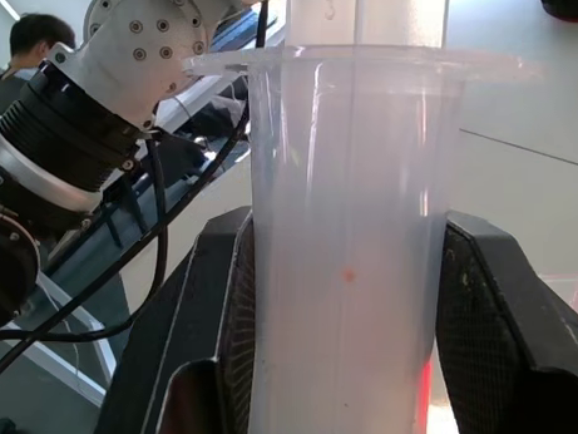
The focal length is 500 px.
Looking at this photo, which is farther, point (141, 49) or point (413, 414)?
point (141, 49)

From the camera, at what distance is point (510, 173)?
1.318ft

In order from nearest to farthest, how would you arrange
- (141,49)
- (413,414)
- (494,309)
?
(494,309) < (413,414) < (141,49)

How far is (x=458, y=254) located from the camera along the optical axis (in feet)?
0.265

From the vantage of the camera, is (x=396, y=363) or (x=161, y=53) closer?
(x=396, y=363)

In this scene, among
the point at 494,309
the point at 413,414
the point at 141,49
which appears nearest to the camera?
the point at 494,309

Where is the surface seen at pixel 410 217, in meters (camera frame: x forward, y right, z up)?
(0.083, 0.020, 0.000)

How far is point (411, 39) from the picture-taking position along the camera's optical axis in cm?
8.4

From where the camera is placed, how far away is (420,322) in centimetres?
8.8

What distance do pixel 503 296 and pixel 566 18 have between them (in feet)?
1.879

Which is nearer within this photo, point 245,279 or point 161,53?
point 245,279

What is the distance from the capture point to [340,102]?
7.8cm

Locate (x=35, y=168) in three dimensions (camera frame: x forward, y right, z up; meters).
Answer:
(0.225, -0.117, 0.022)

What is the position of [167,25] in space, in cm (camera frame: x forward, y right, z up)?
(21.1, -5.3, 8.3)

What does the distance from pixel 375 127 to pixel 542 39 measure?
0.535 meters

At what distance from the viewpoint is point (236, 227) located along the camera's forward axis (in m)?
0.086

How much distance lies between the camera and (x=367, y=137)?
0.079m

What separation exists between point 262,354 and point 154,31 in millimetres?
167

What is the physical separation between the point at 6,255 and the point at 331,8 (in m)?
0.197

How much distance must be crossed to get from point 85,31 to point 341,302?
0.614ft

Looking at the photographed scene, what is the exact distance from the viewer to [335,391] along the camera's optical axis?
88 mm

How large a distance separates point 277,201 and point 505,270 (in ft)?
0.120

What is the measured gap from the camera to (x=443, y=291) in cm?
8.6
